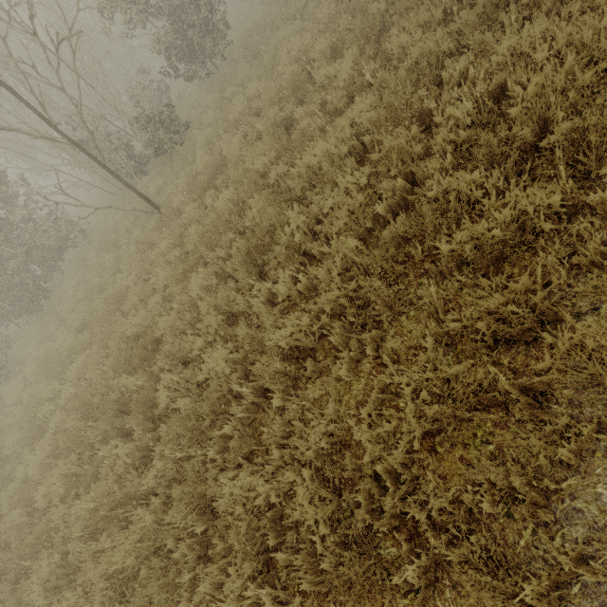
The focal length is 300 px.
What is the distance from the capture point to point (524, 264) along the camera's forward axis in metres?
2.64

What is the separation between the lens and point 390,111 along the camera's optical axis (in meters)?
4.24

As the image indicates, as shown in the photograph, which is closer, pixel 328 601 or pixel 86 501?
pixel 328 601

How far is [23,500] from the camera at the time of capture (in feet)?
19.4

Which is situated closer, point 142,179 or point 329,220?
point 329,220

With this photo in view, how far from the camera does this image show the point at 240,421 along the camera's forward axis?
3.86 meters

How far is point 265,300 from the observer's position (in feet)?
14.9

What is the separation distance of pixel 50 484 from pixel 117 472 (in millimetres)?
1980

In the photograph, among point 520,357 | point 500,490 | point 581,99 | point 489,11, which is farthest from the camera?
point 489,11

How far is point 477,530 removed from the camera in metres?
2.11

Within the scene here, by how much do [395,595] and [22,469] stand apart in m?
8.81

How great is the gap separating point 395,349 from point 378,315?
48cm

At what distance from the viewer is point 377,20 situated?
625cm

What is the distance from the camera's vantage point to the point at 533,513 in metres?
1.89

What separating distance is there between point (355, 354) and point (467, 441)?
4.12 feet

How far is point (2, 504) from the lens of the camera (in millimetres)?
6688

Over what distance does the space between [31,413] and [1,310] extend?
7754mm

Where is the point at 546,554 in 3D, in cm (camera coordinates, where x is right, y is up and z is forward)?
(152, -156, 189)

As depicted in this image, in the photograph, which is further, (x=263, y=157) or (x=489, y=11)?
(x=263, y=157)

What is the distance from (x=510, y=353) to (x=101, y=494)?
5.57m

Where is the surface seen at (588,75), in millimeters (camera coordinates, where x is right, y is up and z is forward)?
(2553, 2043, 2719)

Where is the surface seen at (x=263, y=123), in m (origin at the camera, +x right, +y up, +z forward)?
(-0.91, 4.06, 6.85)

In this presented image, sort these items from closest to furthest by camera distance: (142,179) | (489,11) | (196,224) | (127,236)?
(489,11)
(196,224)
(127,236)
(142,179)
